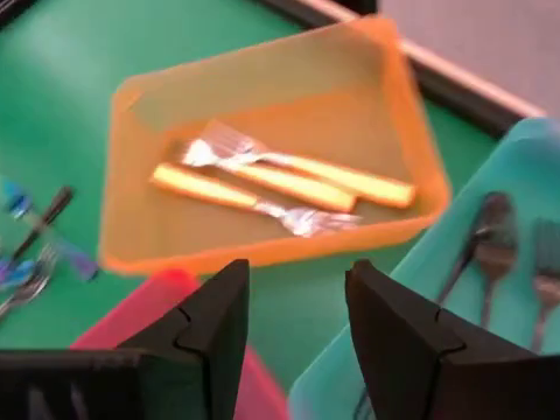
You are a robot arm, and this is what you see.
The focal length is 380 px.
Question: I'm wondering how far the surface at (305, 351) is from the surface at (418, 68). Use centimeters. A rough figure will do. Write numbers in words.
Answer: twenty-eight centimetres

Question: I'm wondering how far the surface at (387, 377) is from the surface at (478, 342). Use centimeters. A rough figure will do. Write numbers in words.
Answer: two centimetres

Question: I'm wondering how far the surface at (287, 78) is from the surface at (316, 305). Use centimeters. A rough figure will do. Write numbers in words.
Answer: twenty-one centimetres

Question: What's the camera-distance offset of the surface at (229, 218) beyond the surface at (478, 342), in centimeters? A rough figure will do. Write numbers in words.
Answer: twenty-eight centimetres

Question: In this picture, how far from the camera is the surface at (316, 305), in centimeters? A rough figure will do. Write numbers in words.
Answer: thirty centimetres

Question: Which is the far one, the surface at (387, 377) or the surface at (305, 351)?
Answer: the surface at (305, 351)

